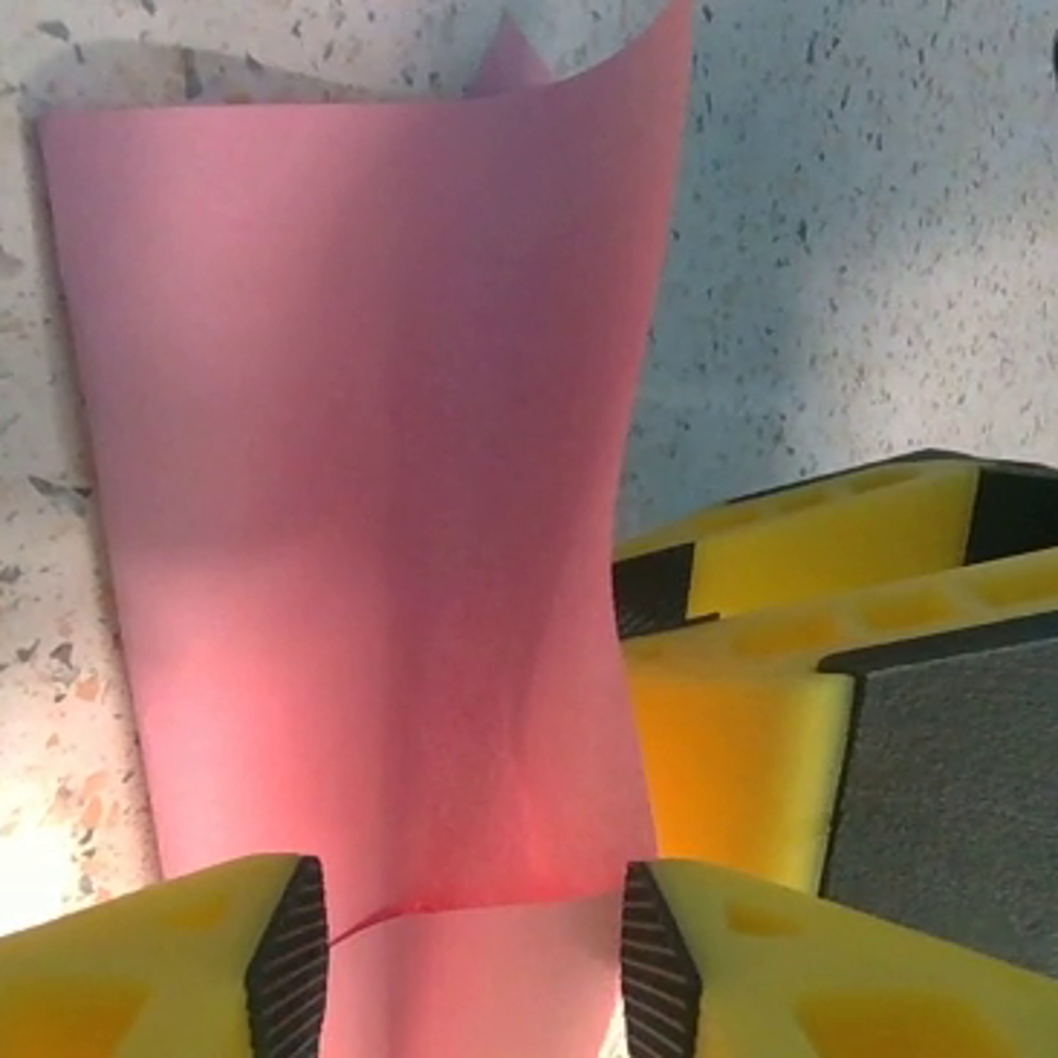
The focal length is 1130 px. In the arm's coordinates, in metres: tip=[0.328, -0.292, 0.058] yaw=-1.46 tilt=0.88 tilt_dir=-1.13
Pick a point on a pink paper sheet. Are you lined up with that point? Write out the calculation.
Pink paper sheet: at (359, 322)
Where the gripper would land if lowered straight down: (171, 753)
Offset right in the image: about 0.021 m
Offset up in the image: about 0.046 m
Image right, in the arm's axes = (cos(yaw), sin(yaw)) = (cos(-1.46), sin(-1.46)) = (0.111, -0.994)
Image up, in the arm's axes = (-sin(yaw), cos(yaw)) = (0.994, 0.111)
Move = offset right * image right + offset up * image up = 0.021 * (0.111, -0.994) + 0.046 * (0.994, 0.111) = (0.048, -0.016) m
New position = tip + move = (0.328, -0.292) + (0.048, -0.016) = (0.376, -0.308) m
Distance to move = sqrt(0.048^2 + (-0.016)^2) = 0.051 m
Lined up (within 0.02 m)? 0.051 >= 0.02, so no
